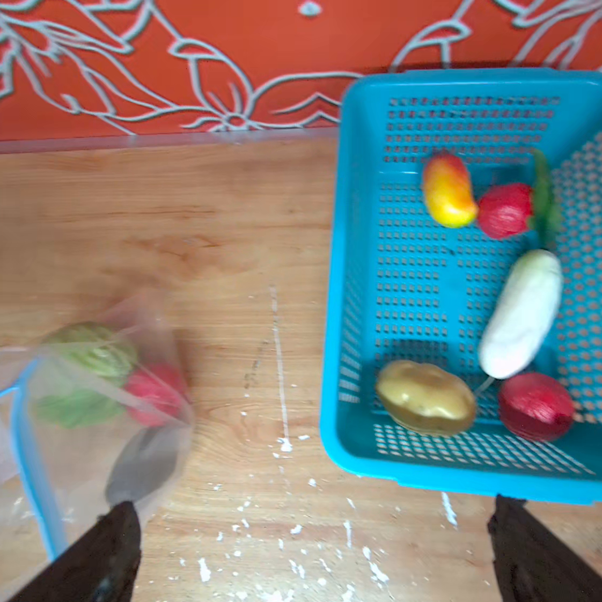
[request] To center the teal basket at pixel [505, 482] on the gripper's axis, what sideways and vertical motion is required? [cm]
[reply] right by 14.4 cm; down by 14.2 cm
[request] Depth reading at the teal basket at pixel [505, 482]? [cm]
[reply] 27.0 cm
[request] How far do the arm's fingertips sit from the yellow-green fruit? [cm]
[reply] 25.7 cm
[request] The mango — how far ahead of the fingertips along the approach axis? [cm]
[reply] 34.2 cm
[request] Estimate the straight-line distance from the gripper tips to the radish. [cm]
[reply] 32.7 cm
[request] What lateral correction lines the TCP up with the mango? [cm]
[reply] right by 14.6 cm
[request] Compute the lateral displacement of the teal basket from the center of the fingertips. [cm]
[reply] right by 14.4 cm
